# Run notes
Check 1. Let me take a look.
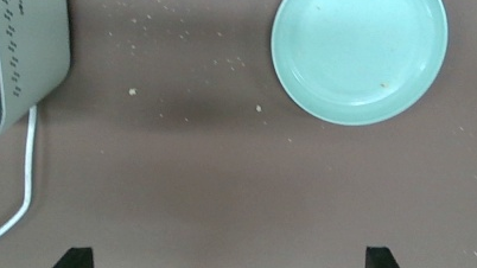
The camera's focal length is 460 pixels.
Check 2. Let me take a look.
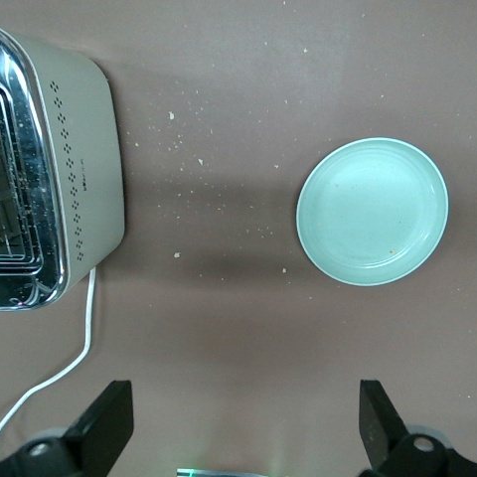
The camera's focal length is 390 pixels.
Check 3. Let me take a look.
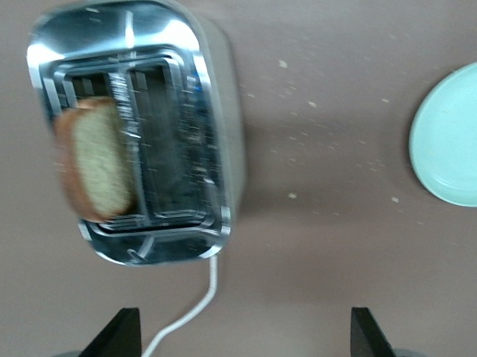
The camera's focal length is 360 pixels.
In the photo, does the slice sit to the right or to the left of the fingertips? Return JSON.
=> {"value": "left"}
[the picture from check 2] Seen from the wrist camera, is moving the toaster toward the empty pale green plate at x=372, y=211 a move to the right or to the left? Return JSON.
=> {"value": "right"}
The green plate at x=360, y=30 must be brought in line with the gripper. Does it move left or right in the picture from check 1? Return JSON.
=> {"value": "left"}
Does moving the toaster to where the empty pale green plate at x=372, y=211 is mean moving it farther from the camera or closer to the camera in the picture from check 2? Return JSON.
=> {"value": "farther"}
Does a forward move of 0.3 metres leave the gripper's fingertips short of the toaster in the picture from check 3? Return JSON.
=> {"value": false}
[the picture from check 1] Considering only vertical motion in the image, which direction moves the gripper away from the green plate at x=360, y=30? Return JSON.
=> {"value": "down"}
